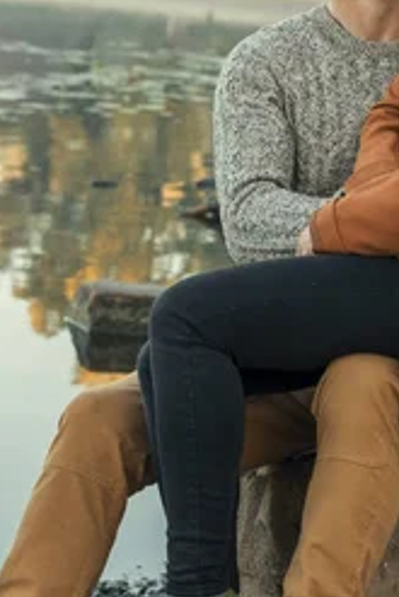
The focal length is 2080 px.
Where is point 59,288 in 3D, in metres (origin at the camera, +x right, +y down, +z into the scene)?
(-0.82, -0.06, 12.12)

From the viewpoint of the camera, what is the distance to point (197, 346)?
153 inches

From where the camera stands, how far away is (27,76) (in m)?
27.3

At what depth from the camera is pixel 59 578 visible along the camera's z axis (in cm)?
395

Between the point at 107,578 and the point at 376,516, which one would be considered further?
the point at 107,578

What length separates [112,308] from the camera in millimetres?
10570

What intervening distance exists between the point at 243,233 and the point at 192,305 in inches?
19.1

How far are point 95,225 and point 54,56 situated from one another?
54.9 feet

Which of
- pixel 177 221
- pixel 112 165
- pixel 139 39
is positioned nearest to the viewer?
pixel 177 221

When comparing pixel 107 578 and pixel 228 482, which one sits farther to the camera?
pixel 107 578

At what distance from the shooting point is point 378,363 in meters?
3.90

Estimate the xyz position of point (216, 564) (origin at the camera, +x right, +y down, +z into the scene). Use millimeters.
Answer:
(32, 503, 3940)

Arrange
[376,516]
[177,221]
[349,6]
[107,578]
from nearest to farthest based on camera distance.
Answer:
[376,516], [349,6], [107,578], [177,221]

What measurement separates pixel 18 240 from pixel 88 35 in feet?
78.4

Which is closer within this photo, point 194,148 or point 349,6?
point 349,6

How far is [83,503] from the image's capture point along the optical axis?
13.2 ft

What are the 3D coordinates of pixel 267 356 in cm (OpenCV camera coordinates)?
(13, 11, 393)

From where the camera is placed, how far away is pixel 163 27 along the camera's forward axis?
4180 cm

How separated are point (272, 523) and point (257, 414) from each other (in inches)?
13.5

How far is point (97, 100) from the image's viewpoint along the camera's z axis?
2412 centimetres

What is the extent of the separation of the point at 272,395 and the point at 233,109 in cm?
66

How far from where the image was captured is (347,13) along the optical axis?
449 centimetres

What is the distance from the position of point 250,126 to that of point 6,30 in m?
33.2
